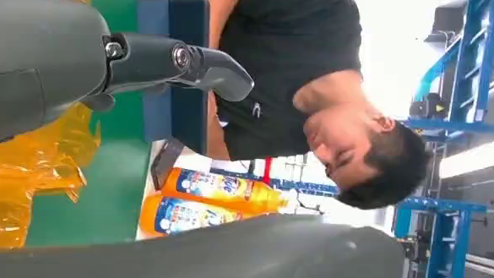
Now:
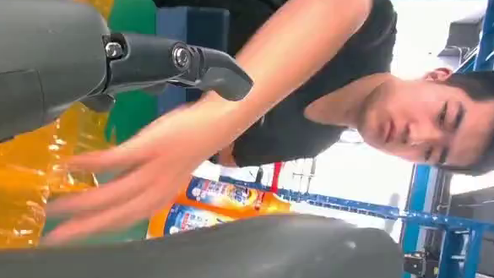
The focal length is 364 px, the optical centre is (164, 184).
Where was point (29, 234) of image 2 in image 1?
[15, 232]
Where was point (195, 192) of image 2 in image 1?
[185, 184]
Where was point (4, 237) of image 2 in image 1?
out of view
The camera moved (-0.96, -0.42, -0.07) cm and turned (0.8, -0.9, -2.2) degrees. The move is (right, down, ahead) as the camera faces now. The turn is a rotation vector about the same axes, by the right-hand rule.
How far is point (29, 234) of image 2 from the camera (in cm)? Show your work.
In image 1: (15, 232)
Lens distortion: small
Without the rotation = (15, 232) rotated by (-0.8, 0.9, 2.2) degrees = (20, 231)
Parallax in x = 20 - 29 = -9 px, too small to triangulate
Estimated depth ~ 37.1 cm
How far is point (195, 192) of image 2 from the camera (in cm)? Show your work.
In image 1: (185, 184)
Lens distortion: small
Without the rotation = (185, 184) rotated by (-0.8, 0.9, 2.2) degrees = (191, 190)
Parallax in x = 191 - 195 = -4 px, too small to triangulate
Estimated depth ~ 77.0 cm
